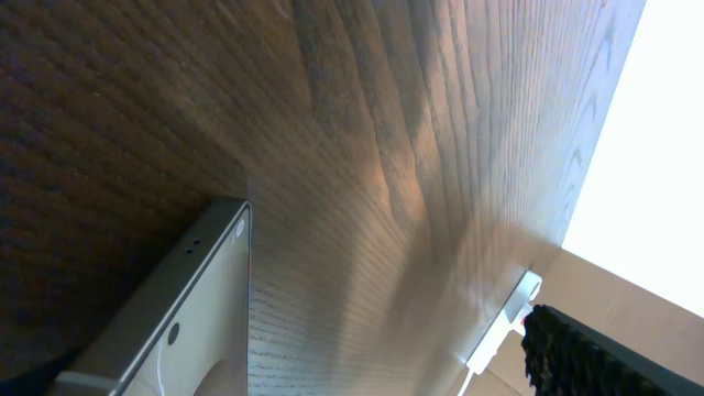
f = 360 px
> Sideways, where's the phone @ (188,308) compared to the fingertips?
Close to 3.1cm to the left.
